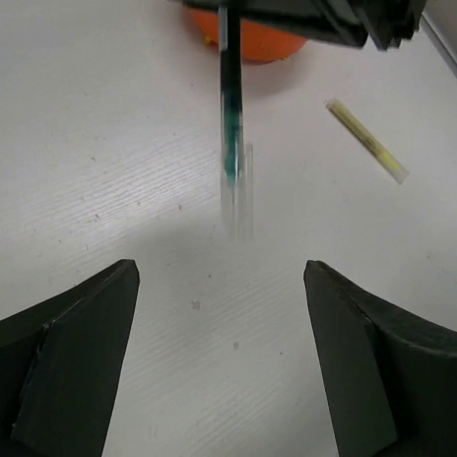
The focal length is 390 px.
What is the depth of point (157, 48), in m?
0.38
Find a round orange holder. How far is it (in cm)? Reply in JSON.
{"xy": [252, 38], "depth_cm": 36.1}
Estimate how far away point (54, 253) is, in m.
0.29
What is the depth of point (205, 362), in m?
0.30
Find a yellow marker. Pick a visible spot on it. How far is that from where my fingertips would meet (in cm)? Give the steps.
Where the fingertips would meet: pixel (220, 268), depth: about 14.9 cm
Yellow marker: pixel (367, 140), depth: about 42.7 cm
Ahead = object depth - fingertip depth = 42.7 - 14.9 = 27.8 cm
Right of the fingertips: about 15.3 cm
Down from the fingertips: about -11.2 cm
Distance = sqrt(ahead^2 + right^2 + down^2) = sqrt(27.8^2 + 15.3^2 + (-11.2)^2) = 33.7 cm
